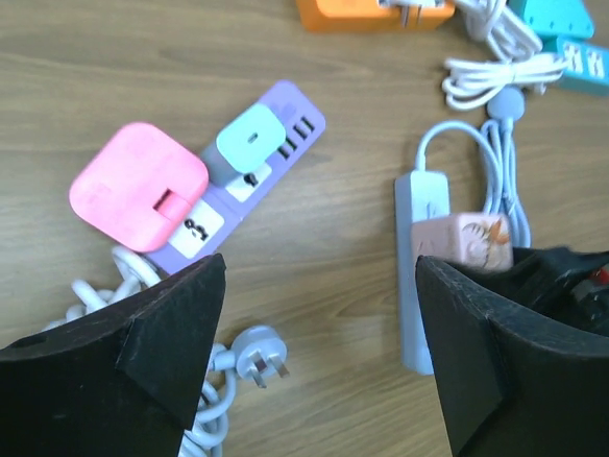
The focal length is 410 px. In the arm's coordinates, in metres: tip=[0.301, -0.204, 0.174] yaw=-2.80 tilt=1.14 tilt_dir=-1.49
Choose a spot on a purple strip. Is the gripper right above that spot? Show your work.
Purple strip: at (284, 106)
Going straight down, the gripper lands at: (218, 278)
Offset right in the image ≈ 0.033 m
Offset up in the image ≈ 0.122 m
Image right, in the arm's axes = (cos(yaw), sin(yaw)) = (cos(-2.80), sin(-2.80)) = (-0.942, -0.335)
Image up, in the arm's axes = (-sin(yaw), cos(yaw)) = (0.335, -0.942)
Move = offset right × image right + offset up × image up = 0.033 × (-0.942, -0.335) + 0.122 × (0.335, -0.942) = (0.010, -0.126) m
Goal = tip + move = (0.301, -0.204) + (0.010, -0.126) = (0.311, -0.330) m
Length of the move = √(0.010² + (-0.126)²) = 0.126 m
Lined up (within 0.02 m)? 0.126 ≥ 0.02, so no
